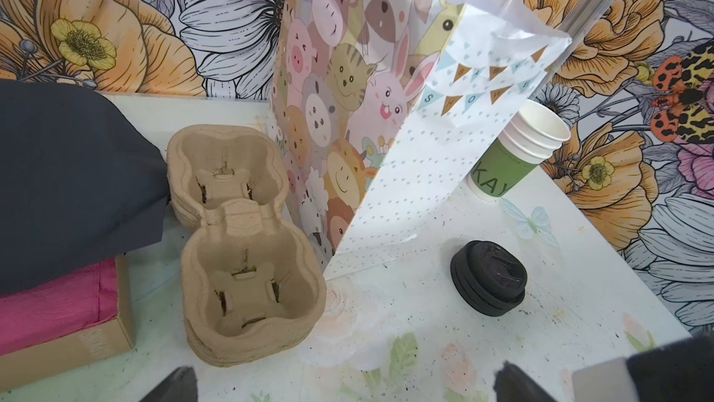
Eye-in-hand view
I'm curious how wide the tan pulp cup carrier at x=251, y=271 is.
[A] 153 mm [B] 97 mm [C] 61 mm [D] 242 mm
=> [B] 97 mm
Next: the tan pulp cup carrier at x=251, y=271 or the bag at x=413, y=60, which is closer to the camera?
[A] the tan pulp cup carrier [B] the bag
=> [B] the bag
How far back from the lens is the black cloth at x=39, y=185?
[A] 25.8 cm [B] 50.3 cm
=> [A] 25.8 cm
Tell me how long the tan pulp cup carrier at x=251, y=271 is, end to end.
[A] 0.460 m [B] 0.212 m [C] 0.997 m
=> [B] 0.212 m
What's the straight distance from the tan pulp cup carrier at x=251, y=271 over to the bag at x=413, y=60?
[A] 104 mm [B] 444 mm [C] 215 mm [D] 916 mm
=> [C] 215 mm
